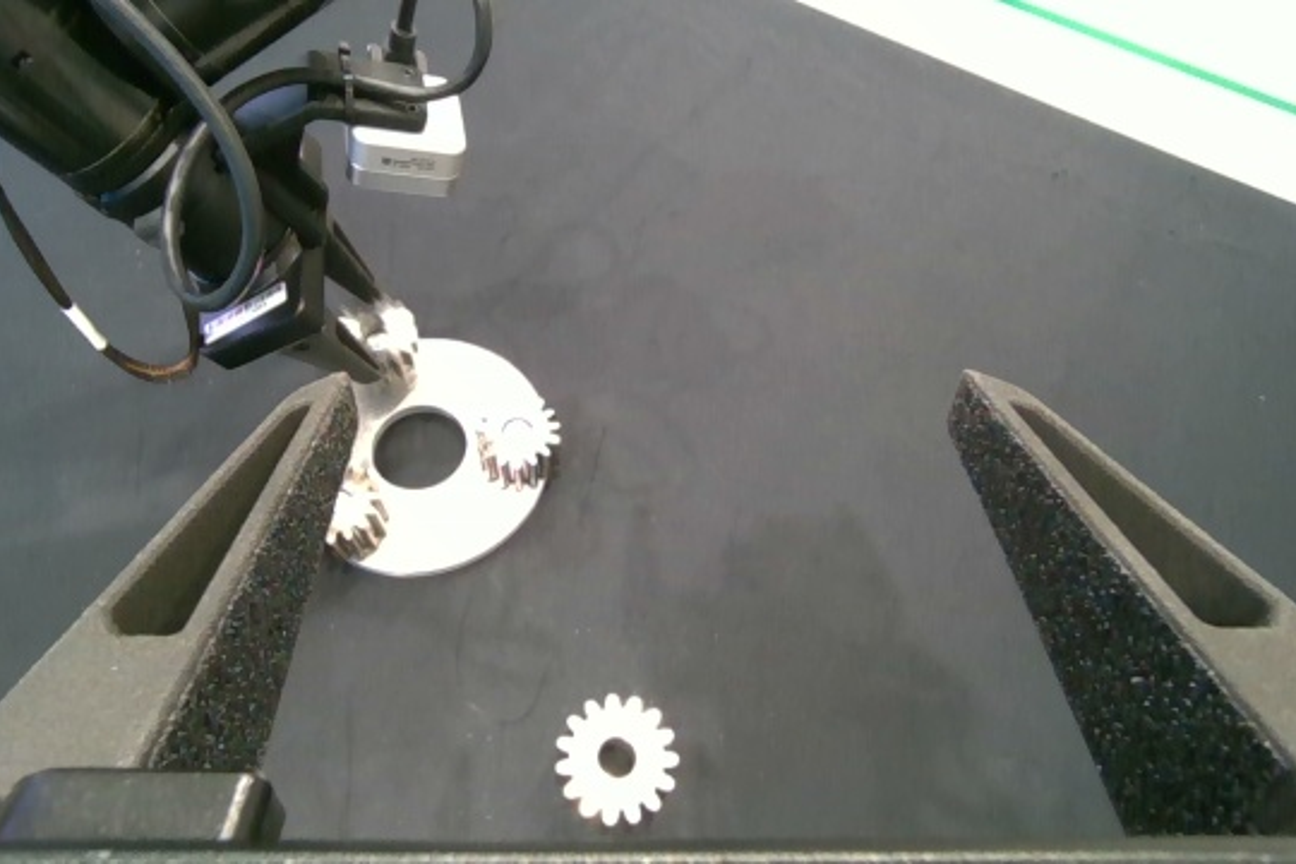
> Reading the image from right to left, which do you come to first, the partly cropped small gear at [615, 764] or the smaller gear at [361, 517]?
(A) the partly cropped small gear
(B) the smaller gear
A
> Does a tool sliding straight from the smaller gear at [361, 517] to the partly cropped small gear at [615, 764] move toward the image's right edge?
(A) no
(B) yes
B
